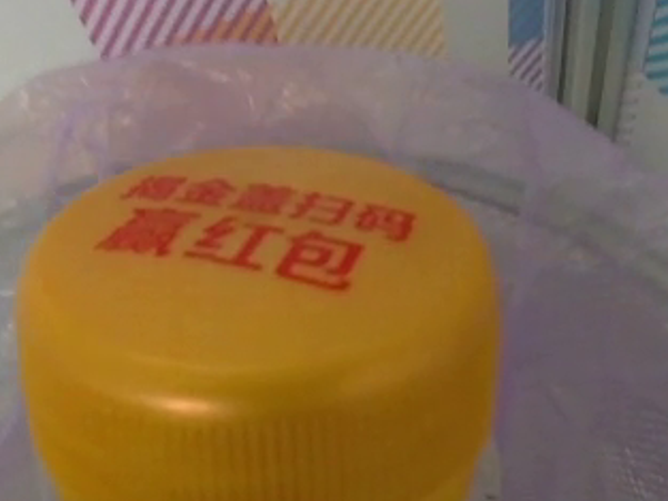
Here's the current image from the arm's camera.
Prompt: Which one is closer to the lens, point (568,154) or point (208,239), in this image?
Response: Point (208,239).

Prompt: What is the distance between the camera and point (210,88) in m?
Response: Approx. 0.194 m.

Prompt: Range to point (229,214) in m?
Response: Approx. 0.078 m.

